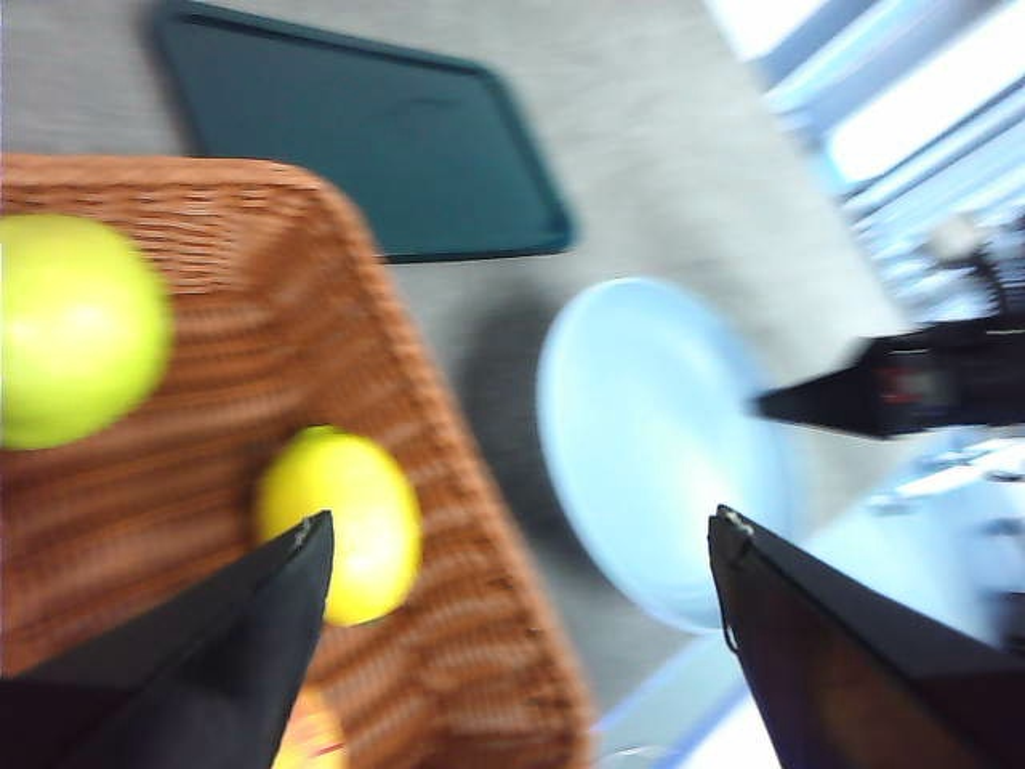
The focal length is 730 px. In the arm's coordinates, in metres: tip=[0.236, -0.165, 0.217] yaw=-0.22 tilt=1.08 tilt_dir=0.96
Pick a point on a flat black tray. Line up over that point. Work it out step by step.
Flat black tray: at (361, 144)
Where the gripper would land: (205, 710)
Error right in the picture ≈ 0.015 m
Error up in the picture ≈ 0.327 m
Picture right, in the arm's axes = (cos(yaw), sin(yaw)) = (cos(-0.22), sin(-0.22)) = (0.976, -0.218)
Picture up, in the arm's axes = (-sin(yaw), cos(yaw)) = (0.218, 0.976)
Move = error right × picture right + error up × picture up = 0.015 × (0.976, -0.218) + 0.327 × (0.218, 0.976) = (0.086, 0.316) m
New position = tip + move = (0.236, -0.165) + (0.086, 0.316) = (0.322, 0.151) m
Length of the move = √(0.086² + 0.316²) = 0.327 m
Lined up before moving (within 0.02 m)? 0.327 ≥ 0.02, so no
